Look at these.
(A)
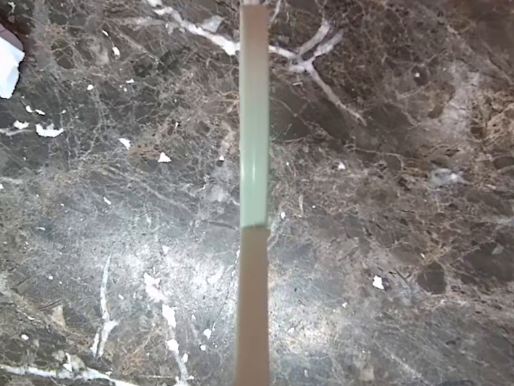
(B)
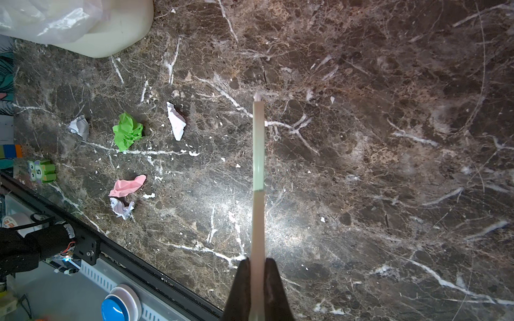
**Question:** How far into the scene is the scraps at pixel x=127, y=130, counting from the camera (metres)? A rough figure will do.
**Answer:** 0.33

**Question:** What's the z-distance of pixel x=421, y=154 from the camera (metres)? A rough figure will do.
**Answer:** 0.22

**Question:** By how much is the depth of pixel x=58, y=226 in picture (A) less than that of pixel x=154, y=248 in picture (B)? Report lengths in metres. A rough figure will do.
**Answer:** 0.06

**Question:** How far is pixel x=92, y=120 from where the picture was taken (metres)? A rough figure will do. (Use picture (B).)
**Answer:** 0.39

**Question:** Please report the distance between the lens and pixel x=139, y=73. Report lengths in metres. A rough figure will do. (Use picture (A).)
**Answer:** 0.28

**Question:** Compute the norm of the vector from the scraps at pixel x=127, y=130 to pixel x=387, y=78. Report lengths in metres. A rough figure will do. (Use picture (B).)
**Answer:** 0.41

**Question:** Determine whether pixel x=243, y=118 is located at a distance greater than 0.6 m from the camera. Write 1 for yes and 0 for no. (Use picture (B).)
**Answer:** 0

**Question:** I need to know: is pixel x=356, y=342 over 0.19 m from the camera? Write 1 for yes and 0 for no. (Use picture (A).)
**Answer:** 1

